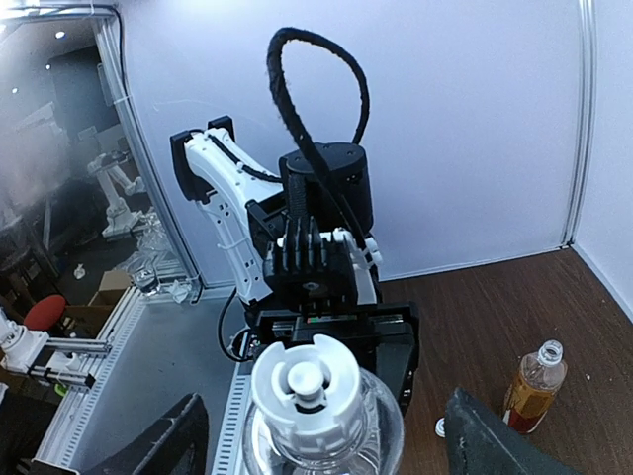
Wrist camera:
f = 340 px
As seen from the wrist camera, should the bottle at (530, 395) be pushed left or right so that it lines up with the gripper? -> left
Taking the white cap at (307, 385) as reference, does the bottle lie to the right or left of it in the picture? -> right
In this wrist-camera image, is the white cap at (307, 385) farther from the camera than the bottle or closer to it? -> closer
Which way in the image should the gripper move, vertically, to back off from the bottle? Reply with up or down. -> up
